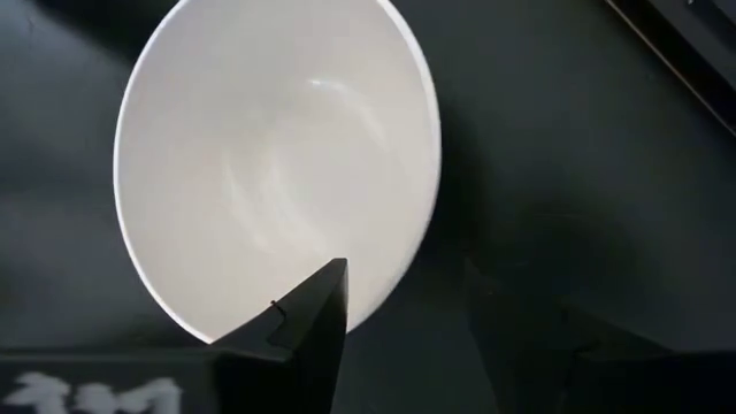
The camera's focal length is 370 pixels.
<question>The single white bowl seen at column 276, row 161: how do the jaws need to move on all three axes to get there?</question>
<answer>left: 0.061 m, up: 0.009 m and forward: 0.101 m</answer>
